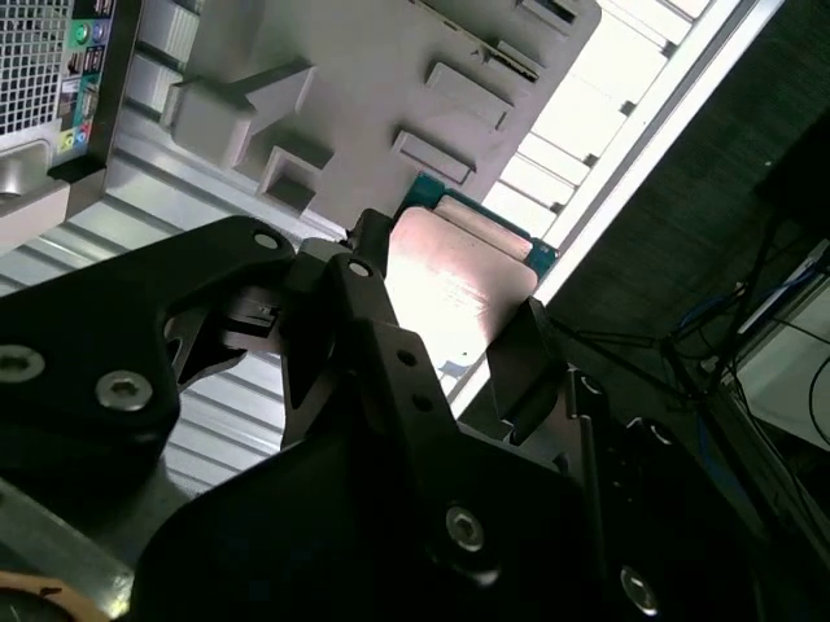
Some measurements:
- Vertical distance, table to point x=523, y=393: 10 in
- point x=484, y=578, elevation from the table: 13 in
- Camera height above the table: 14 in
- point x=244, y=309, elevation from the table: 11 in
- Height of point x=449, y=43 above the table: 0 in
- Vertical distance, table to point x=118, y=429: 12 in
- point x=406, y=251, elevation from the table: 9 in
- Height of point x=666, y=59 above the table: 0 in
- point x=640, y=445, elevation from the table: 11 in
